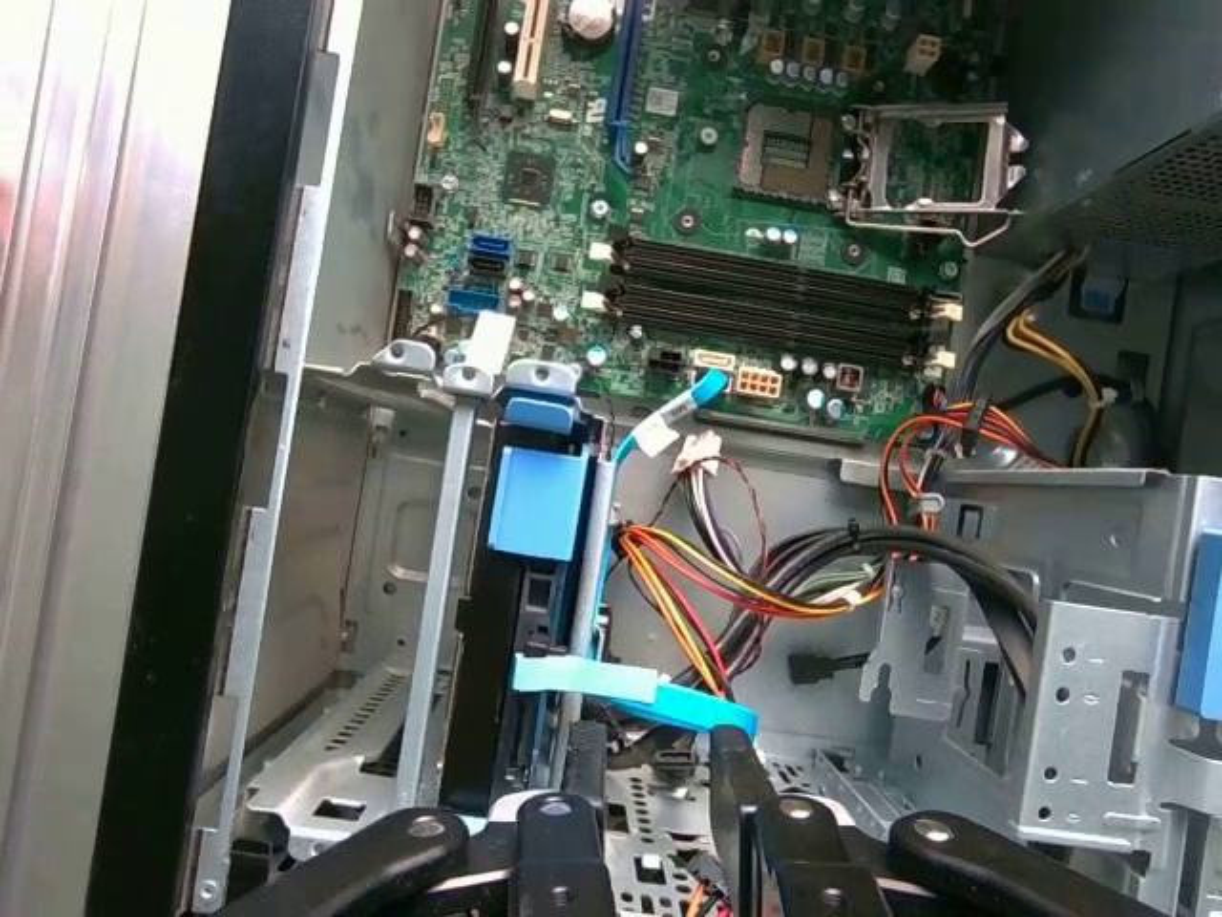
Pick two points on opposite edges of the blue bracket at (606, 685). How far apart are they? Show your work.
Physical size ≈ 6.5 cm
Opposite edges: (516, 665), (757, 719)
Size in pixels = √((757 − 516)² + (719 − 665)²) = 247 px
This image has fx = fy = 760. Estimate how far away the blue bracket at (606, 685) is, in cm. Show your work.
Depth = focal length × physical size ÷ size in pixels = 760 × 6.5 ÷ 247 = 20.0 cm
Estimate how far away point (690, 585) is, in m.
0.346
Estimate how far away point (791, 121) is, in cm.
33.8
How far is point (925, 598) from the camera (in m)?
0.297
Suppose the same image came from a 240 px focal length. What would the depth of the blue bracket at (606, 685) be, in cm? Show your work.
Depth = focal length × physical size ÷ size in pixels = 240 × 6.5 ÷ 247 = 6.3 cm
